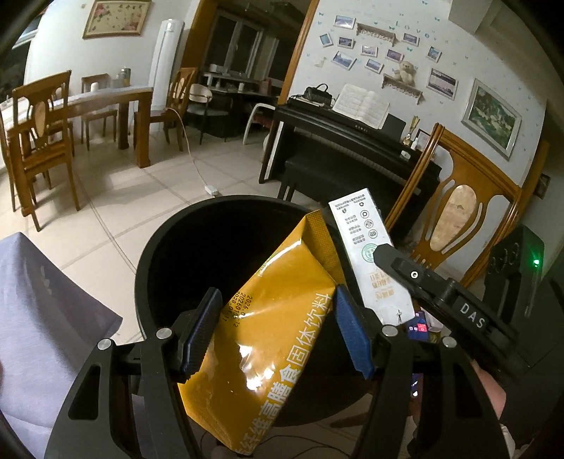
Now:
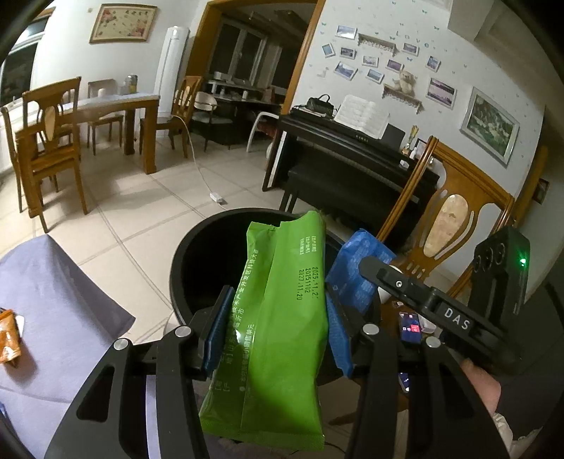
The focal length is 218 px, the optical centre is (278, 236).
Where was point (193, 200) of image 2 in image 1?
[187, 193]
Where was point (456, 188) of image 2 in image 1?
[463, 178]
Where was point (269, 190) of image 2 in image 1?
[265, 182]
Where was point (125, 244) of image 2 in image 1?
[117, 240]
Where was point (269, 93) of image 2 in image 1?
[266, 85]
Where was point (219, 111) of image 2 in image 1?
[214, 103]
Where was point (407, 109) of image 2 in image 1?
[408, 100]
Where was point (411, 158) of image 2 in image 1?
[413, 149]
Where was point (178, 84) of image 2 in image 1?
[173, 76]
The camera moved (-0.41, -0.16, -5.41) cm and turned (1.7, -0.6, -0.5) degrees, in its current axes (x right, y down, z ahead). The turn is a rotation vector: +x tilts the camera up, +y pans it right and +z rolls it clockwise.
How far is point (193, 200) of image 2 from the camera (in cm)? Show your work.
Match in image 1: (187, 193)
Lens distortion: too large to triangulate
Depth by eye ~ 161.9 cm
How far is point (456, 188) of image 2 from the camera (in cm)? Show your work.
Match in image 1: (463, 178)
Lens distortion: too large to triangulate
Depth by eye ~ 51.9 cm
